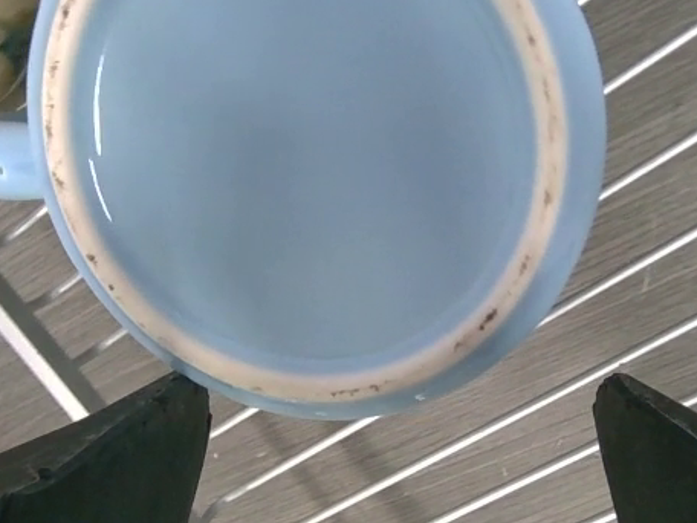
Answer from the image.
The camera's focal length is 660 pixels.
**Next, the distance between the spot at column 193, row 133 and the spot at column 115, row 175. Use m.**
0.016 metres

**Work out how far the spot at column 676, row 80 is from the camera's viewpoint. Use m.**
0.208 metres

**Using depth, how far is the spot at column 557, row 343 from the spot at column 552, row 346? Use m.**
0.002 metres

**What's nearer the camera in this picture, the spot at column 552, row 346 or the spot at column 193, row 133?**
the spot at column 193, row 133

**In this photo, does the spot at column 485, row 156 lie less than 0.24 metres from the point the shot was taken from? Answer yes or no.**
yes

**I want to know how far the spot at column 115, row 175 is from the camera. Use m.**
0.123 metres

